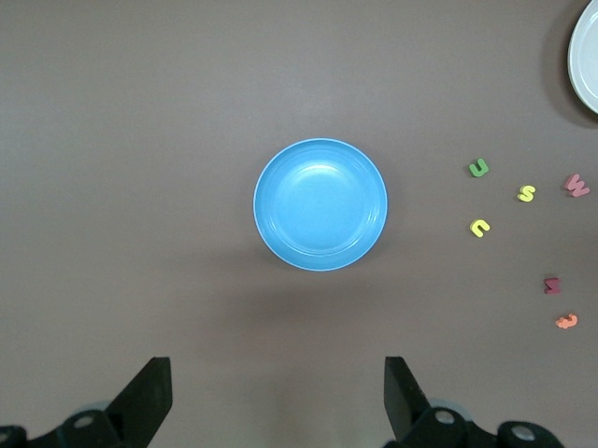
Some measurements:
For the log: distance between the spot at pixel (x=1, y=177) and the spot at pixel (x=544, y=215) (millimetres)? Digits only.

843

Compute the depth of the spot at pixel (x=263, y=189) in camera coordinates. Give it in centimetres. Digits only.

53.7

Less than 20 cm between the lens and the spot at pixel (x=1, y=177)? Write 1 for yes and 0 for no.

0

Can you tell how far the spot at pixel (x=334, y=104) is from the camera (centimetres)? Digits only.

53.3

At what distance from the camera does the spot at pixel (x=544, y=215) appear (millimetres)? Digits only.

560

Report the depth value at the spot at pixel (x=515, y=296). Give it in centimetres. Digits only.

58.3

